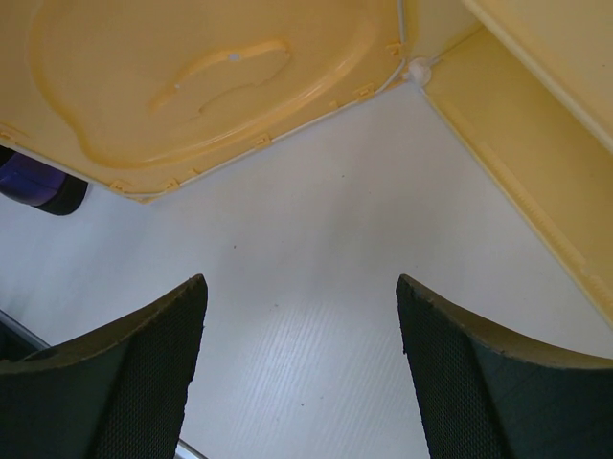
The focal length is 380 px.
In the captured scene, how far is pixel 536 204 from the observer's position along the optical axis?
0.332 metres

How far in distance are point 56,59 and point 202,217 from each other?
216mm

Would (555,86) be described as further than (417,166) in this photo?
No

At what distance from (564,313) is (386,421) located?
17.6cm

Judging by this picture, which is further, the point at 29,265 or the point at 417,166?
the point at 29,265

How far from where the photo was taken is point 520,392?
0.062 meters

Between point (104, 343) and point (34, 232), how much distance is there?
56.6cm

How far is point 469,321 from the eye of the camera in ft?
0.312

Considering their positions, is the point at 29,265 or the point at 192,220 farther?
the point at 29,265

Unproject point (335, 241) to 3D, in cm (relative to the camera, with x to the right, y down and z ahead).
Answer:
(3.2, 1.1, 38.5)

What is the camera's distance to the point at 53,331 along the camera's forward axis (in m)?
0.476

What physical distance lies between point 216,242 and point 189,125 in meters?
0.132

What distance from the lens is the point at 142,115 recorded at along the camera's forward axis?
34.0 cm

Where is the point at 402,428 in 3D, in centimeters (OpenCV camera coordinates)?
(8.6, 17.3, 32.4)

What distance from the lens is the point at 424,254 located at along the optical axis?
35.4cm

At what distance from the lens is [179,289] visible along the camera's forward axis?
0.409 feet

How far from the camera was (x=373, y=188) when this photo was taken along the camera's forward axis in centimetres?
38.6
